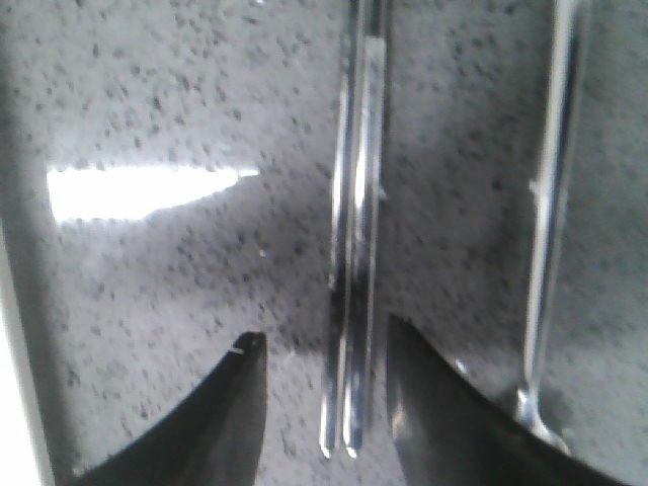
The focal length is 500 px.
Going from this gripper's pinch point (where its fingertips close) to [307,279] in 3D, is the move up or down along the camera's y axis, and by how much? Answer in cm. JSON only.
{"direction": "up", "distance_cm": 1.8}

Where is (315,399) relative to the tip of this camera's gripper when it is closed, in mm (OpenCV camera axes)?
(-5, 18, 33)

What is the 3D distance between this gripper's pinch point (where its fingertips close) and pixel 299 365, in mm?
32

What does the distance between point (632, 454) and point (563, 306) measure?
0.059 metres

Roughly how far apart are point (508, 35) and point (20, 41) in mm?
117

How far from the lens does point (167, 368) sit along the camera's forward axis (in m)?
0.146

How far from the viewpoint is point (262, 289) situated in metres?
0.139

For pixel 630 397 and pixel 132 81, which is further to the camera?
pixel 630 397

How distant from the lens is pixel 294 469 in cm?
15.7

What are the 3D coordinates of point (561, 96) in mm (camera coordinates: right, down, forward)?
(60, -33, 125)

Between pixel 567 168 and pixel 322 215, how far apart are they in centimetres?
6.5

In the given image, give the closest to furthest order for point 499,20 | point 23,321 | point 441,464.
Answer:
point 441,464 < point 499,20 < point 23,321

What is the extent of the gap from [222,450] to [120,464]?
0.013 meters

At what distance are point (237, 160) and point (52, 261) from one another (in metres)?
0.058

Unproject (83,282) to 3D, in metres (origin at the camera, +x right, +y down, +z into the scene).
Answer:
(-0.065, 0.014, 0.138)

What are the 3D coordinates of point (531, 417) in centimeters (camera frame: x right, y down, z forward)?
(6.3, 5.6, 15.0)

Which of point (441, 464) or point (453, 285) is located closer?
point (441, 464)

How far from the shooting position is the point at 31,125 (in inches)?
4.93

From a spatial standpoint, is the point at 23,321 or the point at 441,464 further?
the point at 23,321

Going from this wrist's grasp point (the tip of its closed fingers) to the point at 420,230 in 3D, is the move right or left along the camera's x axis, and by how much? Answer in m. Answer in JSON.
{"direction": "right", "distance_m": 0.024}

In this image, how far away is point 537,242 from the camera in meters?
0.136

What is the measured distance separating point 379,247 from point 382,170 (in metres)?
0.021

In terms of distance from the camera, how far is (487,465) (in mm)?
64

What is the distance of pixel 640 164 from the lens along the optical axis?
0.428 feet

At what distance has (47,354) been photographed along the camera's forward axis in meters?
0.144

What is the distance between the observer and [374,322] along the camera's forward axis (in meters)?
0.142

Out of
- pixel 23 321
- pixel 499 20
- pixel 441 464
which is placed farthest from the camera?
pixel 23 321
